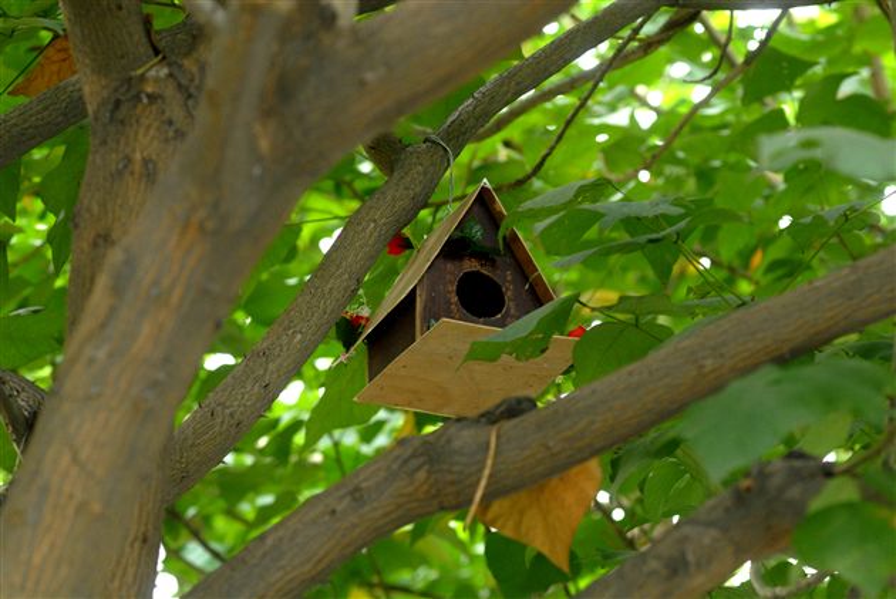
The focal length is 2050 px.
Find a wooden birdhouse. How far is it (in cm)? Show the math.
Pixel: (458, 316)
Endpoints: (416, 407), (504, 211)
Size in pixels = sqrt((504 - 416)**2 + (407 - 211)**2) = 215 px
Physical size ~ 20.0 cm
Distance from the camera = focal length * physical size / size in pixels = 2050 * 20.0 / 215 = 190.7 cm
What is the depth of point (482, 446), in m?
1.44
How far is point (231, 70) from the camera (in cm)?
129.0
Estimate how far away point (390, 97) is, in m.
1.31
